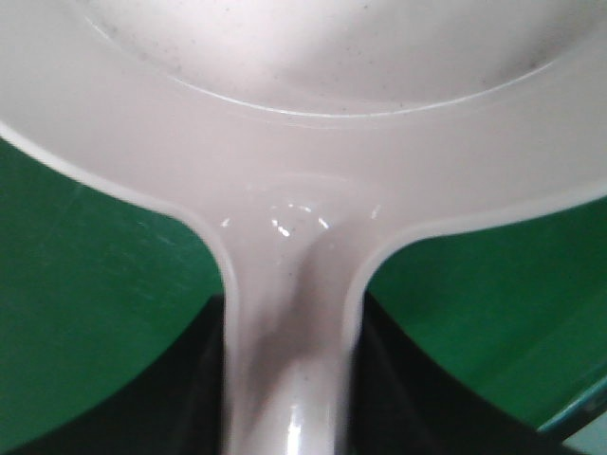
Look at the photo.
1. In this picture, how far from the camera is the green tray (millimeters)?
~215 mm
